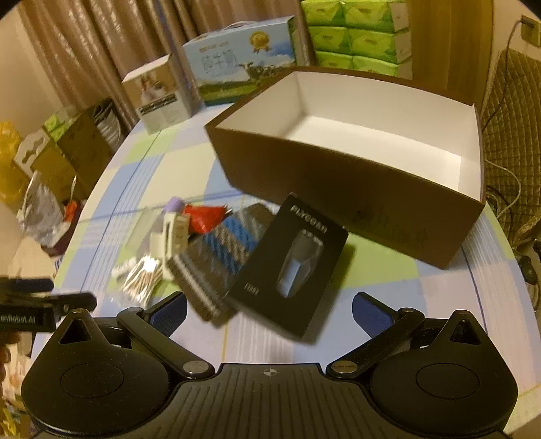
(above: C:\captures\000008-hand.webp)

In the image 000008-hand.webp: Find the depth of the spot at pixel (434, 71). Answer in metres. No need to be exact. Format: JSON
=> {"estimate_m": 0.55}
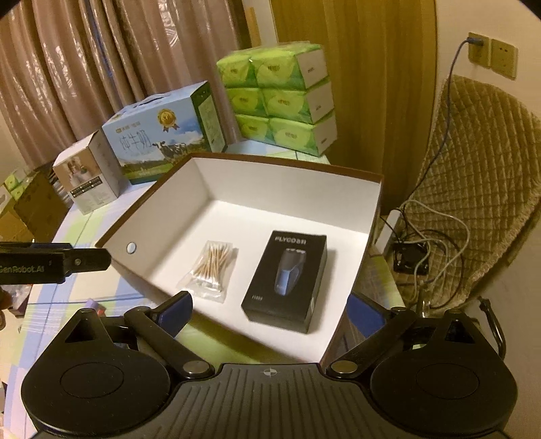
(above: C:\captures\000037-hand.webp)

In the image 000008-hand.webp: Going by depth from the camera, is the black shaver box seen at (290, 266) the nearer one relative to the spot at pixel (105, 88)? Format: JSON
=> {"estimate": true}
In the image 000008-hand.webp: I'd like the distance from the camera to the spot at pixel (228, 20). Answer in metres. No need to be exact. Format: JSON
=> {"estimate_m": 1.00}
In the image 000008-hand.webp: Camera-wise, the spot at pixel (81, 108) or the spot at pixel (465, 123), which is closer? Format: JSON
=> {"estimate": "spot at pixel (465, 123)"}
